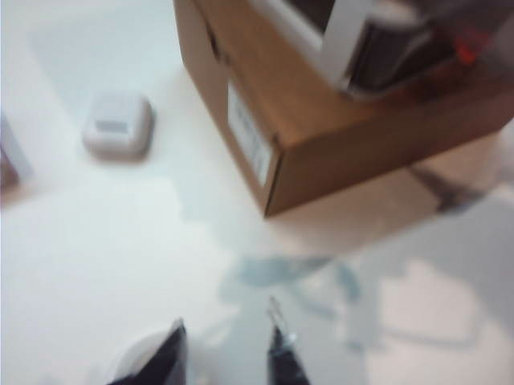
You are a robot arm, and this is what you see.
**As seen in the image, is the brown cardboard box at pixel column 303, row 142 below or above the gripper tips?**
above

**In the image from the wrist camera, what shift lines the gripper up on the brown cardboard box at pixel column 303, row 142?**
2.9 cm to the right; 0.9 cm up

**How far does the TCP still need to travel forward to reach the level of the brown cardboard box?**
11.8 cm

